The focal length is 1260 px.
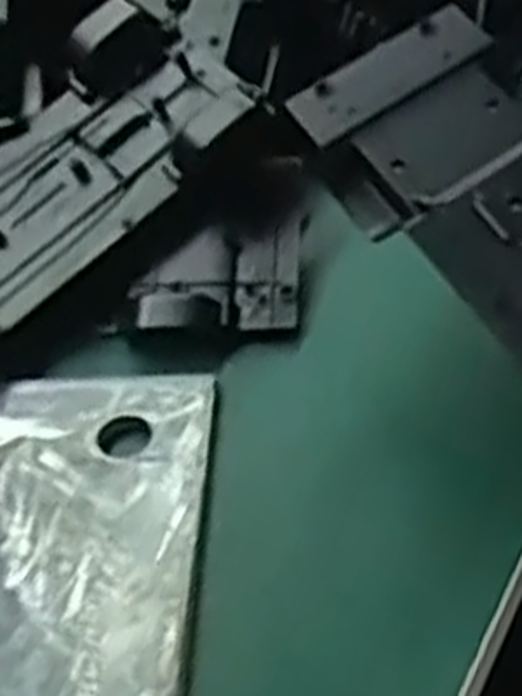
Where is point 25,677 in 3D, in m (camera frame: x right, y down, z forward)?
(-0.067, 0.095, 0.376)

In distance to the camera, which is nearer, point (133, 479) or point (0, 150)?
point (133, 479)

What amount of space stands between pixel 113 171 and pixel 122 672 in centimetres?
19.6

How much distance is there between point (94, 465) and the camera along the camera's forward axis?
16.80 inches

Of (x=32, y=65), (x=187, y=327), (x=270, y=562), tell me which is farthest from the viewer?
(x=32, y=65)

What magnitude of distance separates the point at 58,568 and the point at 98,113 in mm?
187

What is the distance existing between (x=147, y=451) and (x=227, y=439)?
0.090 ft

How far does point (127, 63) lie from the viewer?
0.500 m

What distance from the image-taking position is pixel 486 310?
1.248 feet

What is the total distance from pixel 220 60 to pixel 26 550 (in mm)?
206

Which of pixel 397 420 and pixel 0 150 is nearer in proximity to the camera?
pixel 397 420

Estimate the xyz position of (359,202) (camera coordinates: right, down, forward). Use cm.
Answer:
(3.3, -4.9, 42.4)

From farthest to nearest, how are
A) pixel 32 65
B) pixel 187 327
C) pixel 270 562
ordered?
pixel 32 65 → pixel 187 327 → pixel 270 562

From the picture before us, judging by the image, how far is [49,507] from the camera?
1.363ft

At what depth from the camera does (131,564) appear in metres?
0.397

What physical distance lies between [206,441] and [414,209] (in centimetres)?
10.4

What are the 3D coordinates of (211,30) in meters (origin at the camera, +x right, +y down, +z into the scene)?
(-0.020, -0.128, 0.509)

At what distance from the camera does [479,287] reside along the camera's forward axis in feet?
1.262

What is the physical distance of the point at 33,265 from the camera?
18.51 inches

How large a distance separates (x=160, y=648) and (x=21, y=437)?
10.2cm

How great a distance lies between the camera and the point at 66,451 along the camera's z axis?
0.435 metres

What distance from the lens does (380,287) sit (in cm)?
47.0

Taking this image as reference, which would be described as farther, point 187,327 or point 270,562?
point 187,327
